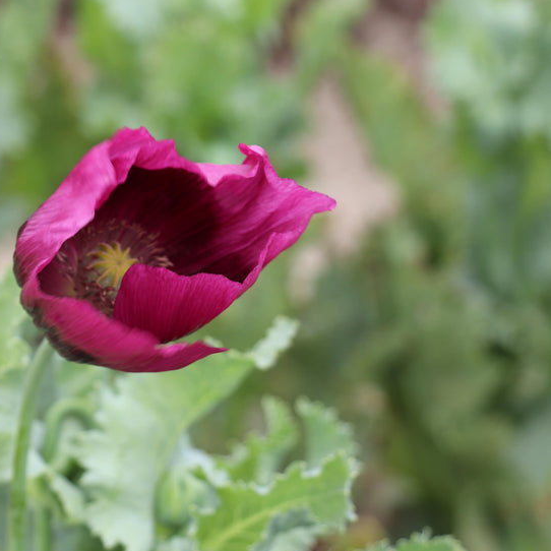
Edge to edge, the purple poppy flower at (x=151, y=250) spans 7 cm.
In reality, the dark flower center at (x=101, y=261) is 3 cm wide.
